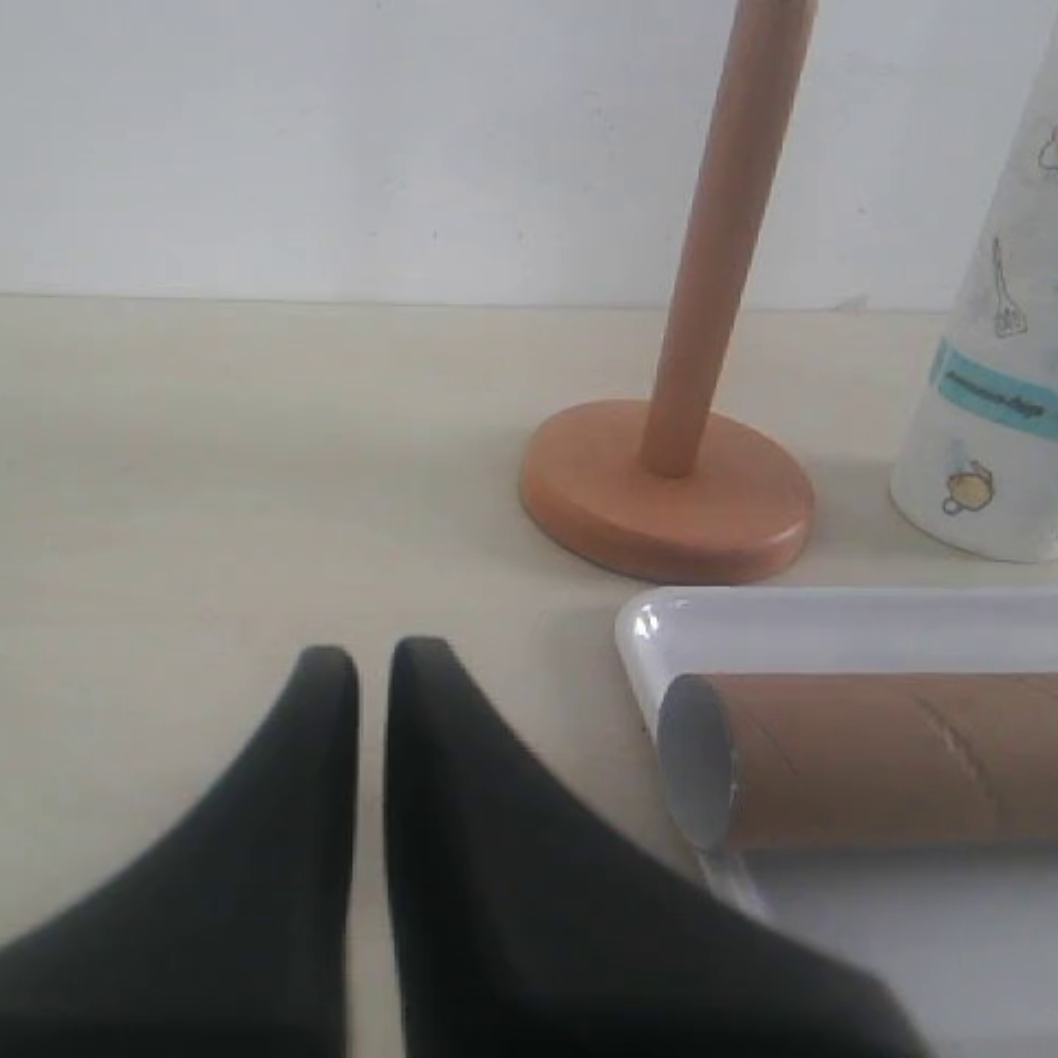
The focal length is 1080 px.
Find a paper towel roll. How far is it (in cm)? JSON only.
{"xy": [986, 474], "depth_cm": 46.3}
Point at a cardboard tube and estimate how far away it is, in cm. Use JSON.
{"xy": [953, 759], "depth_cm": 30.5}
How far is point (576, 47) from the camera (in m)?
0.606
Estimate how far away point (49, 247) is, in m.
0.656
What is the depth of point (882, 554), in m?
0.474
